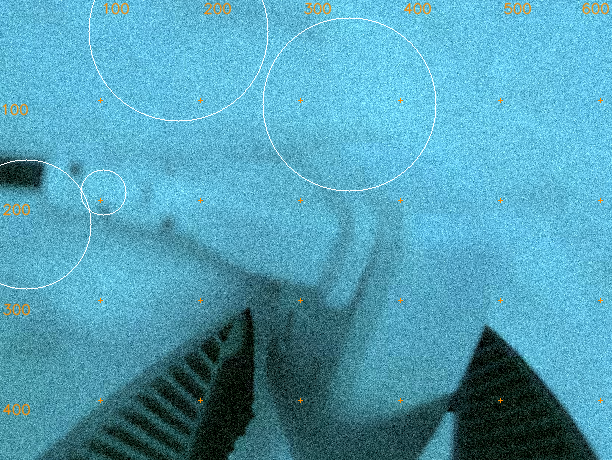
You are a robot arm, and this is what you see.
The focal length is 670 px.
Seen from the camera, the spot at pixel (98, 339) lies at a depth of 12.8 cm.
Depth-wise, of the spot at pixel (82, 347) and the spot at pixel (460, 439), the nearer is the spot at pixel (460, 439).
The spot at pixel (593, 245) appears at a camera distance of 12.6 cm.
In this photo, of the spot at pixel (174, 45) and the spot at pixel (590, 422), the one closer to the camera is the spot at pixel (174, 45).
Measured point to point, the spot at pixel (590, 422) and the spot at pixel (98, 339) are 10.3 cm apart.
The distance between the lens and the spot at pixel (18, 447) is 13.8 cm.
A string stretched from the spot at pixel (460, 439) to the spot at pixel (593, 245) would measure 5.0 cm.
